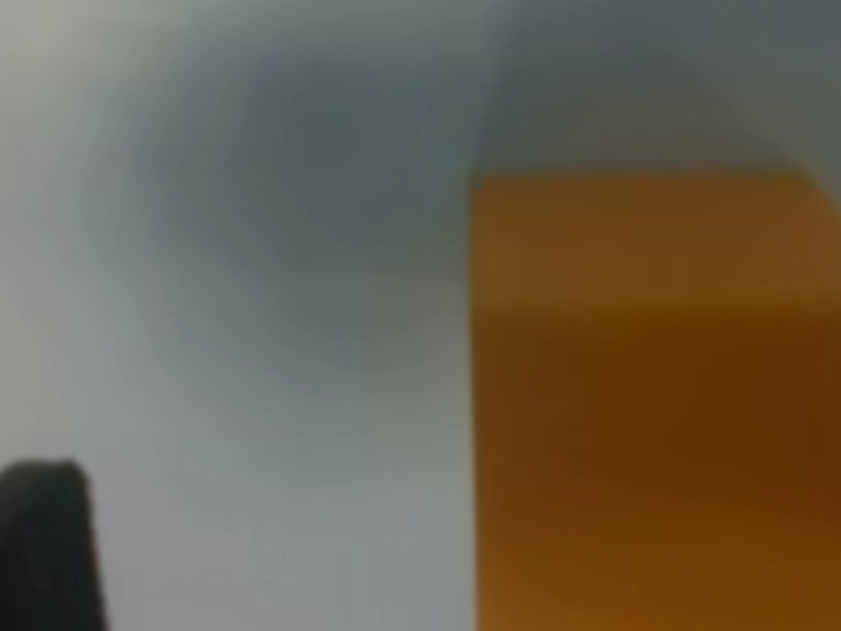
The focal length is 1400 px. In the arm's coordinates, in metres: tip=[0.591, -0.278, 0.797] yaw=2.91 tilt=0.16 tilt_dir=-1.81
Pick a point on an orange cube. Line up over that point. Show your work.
Orange cube: pixel (681, 420)
Going straight down, the gripper lands at: (527, 468)
Offset right in the picture ≈ 0.013 m
Offset up in the picture ≈ 0.004 m
Picture right, in the arm's axes = (cos(yaw), sin(yaw)) = (cos(2.91), sin(2.91)) = (-0.973, 0.230)
Picture up, in the arm's axes = (-sin(yaw), cos(yaw)) = (-0.230, -0.973)
Move = offset right * picture right + offset up * picture up = 0.013 * (-0.973, 0.230) + 0.004 * (-0.230, -0.973) = (-0.014, -0.001) m
Goal = tip + move = (0.591, -0.278) + (-0.014, -0.001) = (0.577, -0.279) m
Distance to move = sqrt((-0.014)^2 + (-0.001)^2) = 0.014 m
Lined up before moving (within 0.02 m)? 0.014 < 0.02, so yes
